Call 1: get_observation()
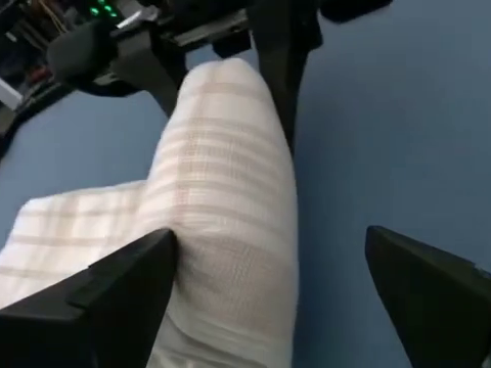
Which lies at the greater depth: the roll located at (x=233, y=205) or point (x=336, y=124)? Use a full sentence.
Comparing the roll located at (x=233, y=205) with point (x=336, y=124), the object at greater depth is point (x=336, y=124).
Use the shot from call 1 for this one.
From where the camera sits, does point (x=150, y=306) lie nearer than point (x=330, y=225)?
Yes
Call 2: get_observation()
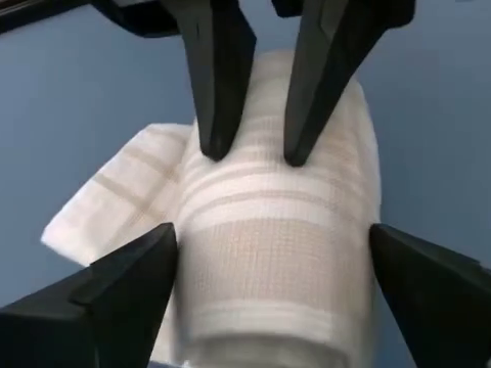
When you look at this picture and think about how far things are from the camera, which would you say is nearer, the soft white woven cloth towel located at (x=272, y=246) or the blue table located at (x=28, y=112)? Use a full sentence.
Of the soft white woven cloth towel located at (x=272, y=246) and the blue table located at (x=28, y=112), nearest the camera position is the soft white woven cloth towel.
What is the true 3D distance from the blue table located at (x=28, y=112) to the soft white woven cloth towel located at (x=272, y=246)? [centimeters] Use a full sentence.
The blue table located at (x=28, y=112) and the soft white woven cloth towel located at (x=272, y=246) are 33.4 cm apart.
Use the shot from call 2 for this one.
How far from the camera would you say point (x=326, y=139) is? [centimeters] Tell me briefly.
Point (x=326, y=139) lies at roughly 11.4 cm from the camera.
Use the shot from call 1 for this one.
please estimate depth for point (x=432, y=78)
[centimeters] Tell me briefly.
Point (x=432, y=78) appears at a camera distance of 20.0 cm.
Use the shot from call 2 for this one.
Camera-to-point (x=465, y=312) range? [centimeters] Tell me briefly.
From the lens, point (x=465, y=312) is about 6.8 cm away.
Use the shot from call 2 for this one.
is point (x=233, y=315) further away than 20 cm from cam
No
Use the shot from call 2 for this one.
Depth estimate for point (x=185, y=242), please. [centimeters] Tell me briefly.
Point (x=185, y=242) lies at roughly 10.5 cm from the camera.
